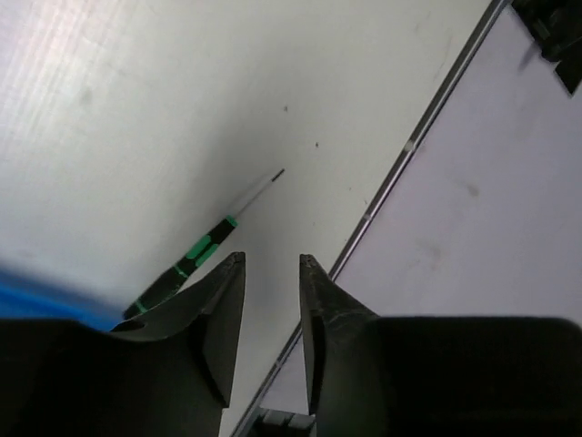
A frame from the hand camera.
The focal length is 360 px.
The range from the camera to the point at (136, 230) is two hundred thirty-four millimetres.
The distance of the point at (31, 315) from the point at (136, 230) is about seventy-eight millimetres.
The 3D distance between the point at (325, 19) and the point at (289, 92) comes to fifty-one millimetres.
